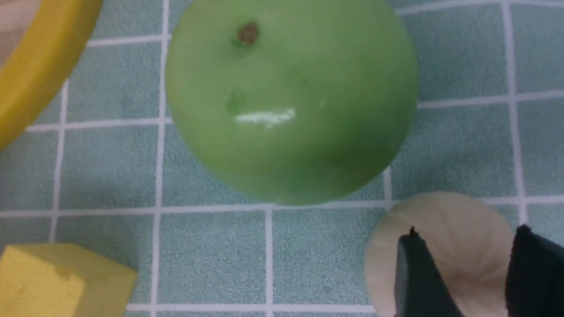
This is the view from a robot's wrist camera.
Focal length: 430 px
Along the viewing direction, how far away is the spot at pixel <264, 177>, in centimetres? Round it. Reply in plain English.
That's 13 cm.

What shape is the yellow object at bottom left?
Boxy, like a block

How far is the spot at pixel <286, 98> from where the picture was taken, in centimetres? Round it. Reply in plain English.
That's 12 cm.

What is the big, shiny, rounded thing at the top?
A green fruit, probably toy

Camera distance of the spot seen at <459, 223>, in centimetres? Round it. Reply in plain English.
14 cm.

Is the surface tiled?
Yes, with pale grid lines

